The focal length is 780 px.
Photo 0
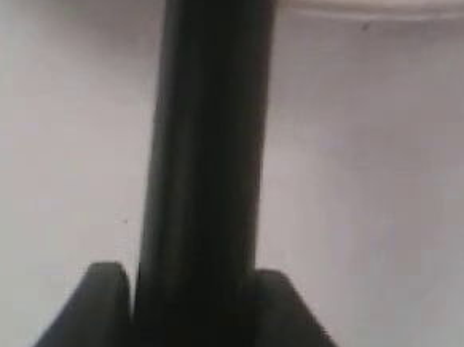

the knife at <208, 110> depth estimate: 4.4 inches
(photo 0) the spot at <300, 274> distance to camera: 6.3 inches
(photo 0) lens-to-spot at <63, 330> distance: 3.9 inches
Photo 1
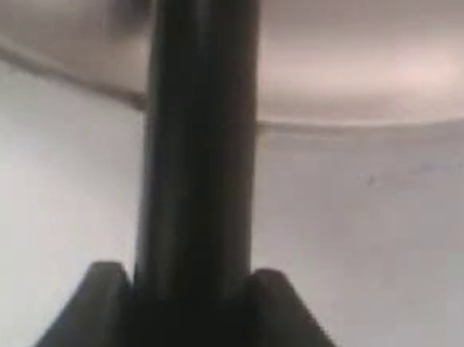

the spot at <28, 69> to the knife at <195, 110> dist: 1.8 inches
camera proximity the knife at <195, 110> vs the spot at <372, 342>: the knife at <195, 110>
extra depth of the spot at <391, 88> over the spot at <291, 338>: 1.9 inches
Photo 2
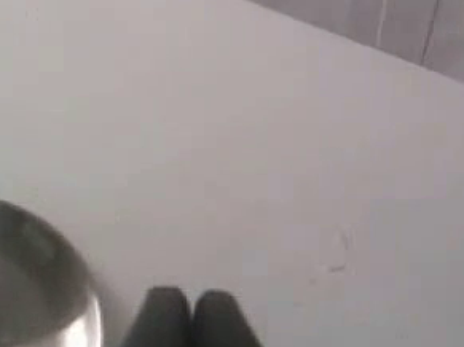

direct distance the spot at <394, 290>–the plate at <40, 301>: 8.1 inches
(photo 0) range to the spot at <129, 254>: 6.1 inches
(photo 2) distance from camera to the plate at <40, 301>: 17.9 inches
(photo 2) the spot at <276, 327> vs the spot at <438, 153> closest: the spot at <276, 327>
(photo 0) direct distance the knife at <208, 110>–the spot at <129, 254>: 2.1 inches
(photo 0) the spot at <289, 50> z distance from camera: 5.7 inches
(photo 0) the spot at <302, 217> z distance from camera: 6.2 inches
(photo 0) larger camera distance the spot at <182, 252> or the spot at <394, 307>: the spot at <394, 307>
